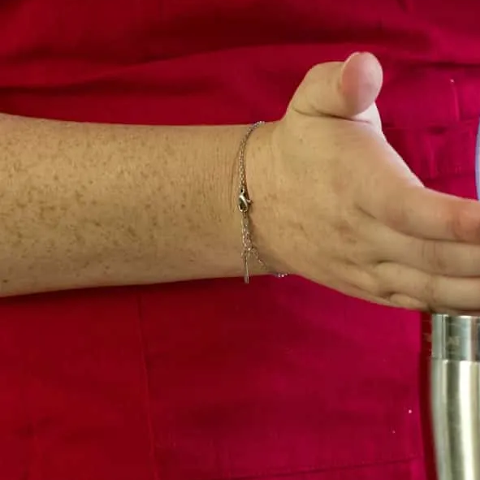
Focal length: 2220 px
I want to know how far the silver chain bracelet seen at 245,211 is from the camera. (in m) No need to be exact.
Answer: Depth: 0.97 metres.
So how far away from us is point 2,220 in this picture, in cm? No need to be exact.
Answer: That's 99 centimetres.
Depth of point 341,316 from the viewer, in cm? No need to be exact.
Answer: Its depth is about 104 centimetres.
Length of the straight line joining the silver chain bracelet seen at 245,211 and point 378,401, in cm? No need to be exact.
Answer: The distance is about 12 centimetres.
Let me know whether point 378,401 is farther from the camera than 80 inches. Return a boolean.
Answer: false
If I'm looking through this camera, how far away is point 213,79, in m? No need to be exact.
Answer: That's 1.03 metres.
